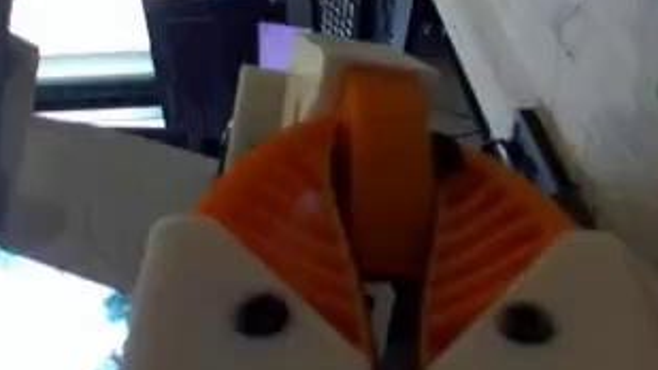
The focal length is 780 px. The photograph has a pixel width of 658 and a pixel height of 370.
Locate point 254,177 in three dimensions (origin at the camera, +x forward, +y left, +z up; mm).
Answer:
(173, 16, 2)

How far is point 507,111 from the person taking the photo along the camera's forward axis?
0.537m

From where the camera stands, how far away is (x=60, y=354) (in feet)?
9.334

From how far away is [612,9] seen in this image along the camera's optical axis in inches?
14.41

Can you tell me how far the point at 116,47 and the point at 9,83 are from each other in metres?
3.335

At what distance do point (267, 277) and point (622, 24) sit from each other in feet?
0.878

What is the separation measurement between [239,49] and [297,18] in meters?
0.175

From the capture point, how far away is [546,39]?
45.3 cm

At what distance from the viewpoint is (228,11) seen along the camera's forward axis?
1.931m

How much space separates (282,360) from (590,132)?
30.8cm

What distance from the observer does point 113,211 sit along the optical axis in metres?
0.313

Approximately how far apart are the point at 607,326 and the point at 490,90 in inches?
17.65

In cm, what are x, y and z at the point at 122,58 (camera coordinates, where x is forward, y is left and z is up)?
(347.2, 90.9, 56.5)

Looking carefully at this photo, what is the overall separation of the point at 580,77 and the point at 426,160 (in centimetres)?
26.8

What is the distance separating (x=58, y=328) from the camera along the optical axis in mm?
2916

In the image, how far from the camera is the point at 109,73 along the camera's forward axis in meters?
3.459

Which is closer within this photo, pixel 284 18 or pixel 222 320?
pixel 222 320

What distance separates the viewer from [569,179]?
1.430 feet

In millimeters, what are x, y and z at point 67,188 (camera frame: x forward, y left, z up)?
(314, 102, -1)
